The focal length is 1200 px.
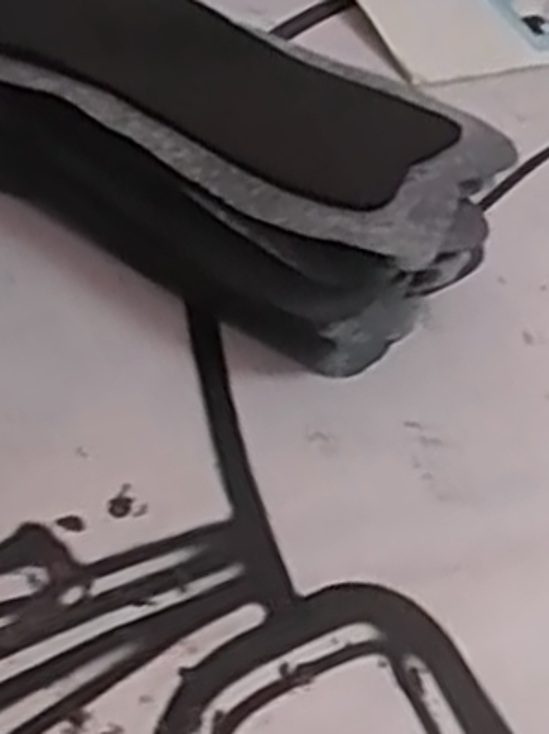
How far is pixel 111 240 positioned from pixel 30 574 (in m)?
0.141

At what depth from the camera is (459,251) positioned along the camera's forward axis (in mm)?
413

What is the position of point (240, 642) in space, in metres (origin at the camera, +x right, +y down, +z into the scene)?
(-0.009, 0.072, 0.322)

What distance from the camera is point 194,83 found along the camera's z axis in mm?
450

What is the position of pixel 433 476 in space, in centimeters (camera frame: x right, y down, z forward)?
(4.8, 3.3, 36.9)

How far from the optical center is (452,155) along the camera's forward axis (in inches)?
15.56

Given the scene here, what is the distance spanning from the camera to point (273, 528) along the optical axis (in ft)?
1.147

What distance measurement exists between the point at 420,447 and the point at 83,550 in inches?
4.31

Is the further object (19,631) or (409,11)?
(409,11)

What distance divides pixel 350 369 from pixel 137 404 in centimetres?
7.2

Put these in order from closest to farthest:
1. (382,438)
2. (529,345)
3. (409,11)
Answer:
(382,438) < (529,345) < (409,11)

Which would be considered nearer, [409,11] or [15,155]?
[15,155]

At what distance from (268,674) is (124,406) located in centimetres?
9.9

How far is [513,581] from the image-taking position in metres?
0.342

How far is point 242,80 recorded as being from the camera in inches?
18.00

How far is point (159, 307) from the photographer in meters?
0.413

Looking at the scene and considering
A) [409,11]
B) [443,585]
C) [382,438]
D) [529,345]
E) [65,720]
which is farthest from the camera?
[409,11]

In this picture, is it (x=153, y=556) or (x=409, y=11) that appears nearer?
(x=153, y=556)

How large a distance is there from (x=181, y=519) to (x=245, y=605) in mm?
34

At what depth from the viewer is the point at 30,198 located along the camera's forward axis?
0.444m

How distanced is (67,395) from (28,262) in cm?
6.8

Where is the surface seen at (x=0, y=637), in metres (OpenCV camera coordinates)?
(-0.071, 0.070, 0.316)

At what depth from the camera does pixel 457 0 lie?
0.569m
